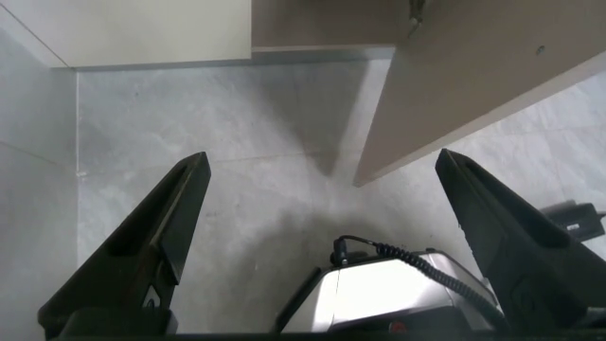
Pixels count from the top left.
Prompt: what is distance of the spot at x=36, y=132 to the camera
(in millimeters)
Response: Depth: 618 mm.

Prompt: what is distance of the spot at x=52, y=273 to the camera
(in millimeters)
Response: Depth: 641 mm.

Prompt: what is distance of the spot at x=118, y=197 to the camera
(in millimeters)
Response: Depth: 776 mm.

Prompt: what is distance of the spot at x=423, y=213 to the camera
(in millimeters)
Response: Depth: 899 mm.

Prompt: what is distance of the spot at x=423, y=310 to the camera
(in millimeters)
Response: Depth: 585 mm.

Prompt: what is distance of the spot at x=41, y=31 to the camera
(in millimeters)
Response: Depth: 573 mm.

